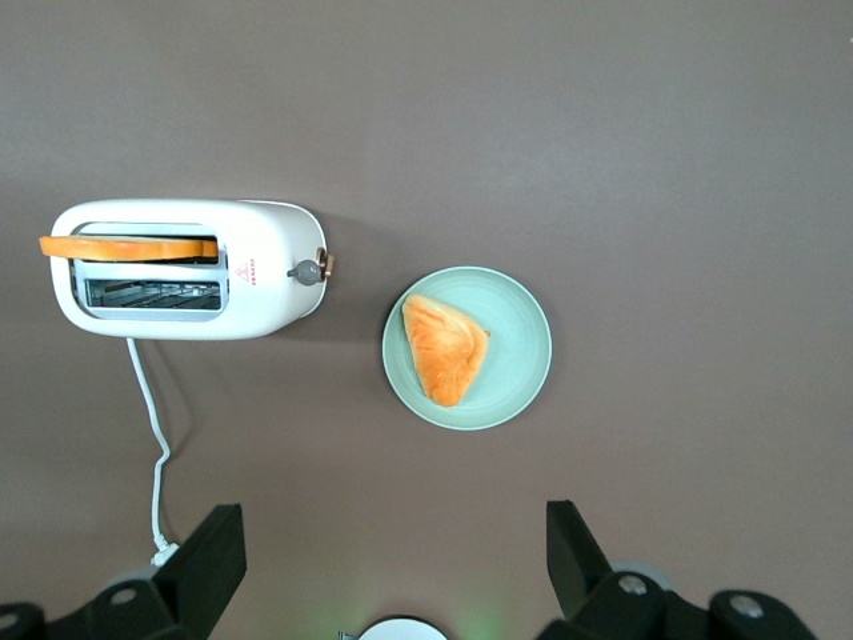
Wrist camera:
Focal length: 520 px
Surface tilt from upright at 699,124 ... 90 degrees
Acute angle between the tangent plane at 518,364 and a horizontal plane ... 10 degrees
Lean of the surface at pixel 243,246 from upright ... 85 degrees
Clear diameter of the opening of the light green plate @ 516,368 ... 18.6 cm
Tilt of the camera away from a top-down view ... 10 degrees
